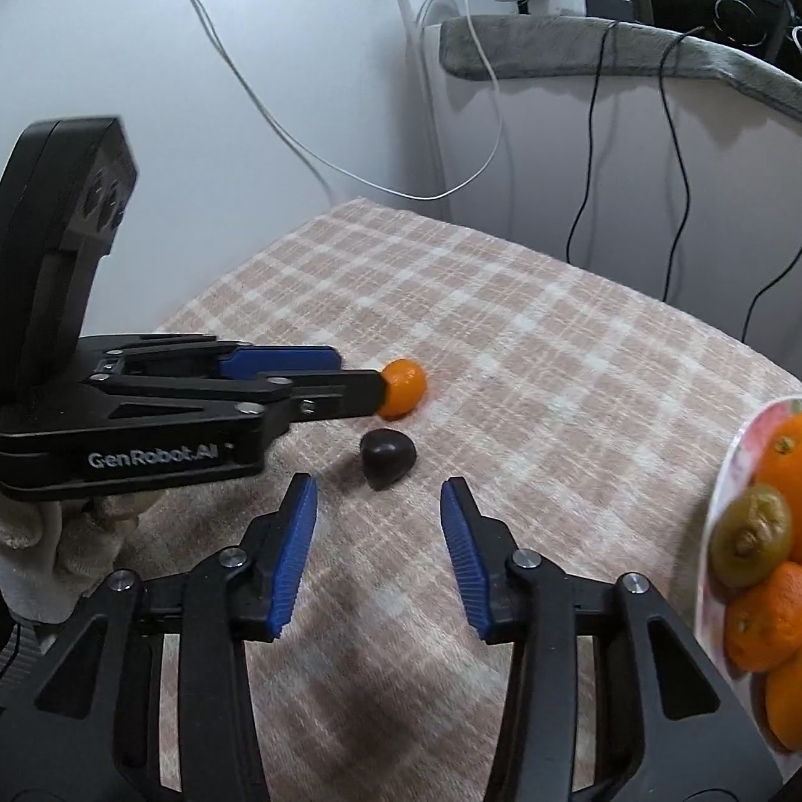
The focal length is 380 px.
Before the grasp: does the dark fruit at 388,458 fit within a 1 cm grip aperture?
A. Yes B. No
B
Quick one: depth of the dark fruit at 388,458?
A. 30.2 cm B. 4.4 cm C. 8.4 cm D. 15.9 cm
D
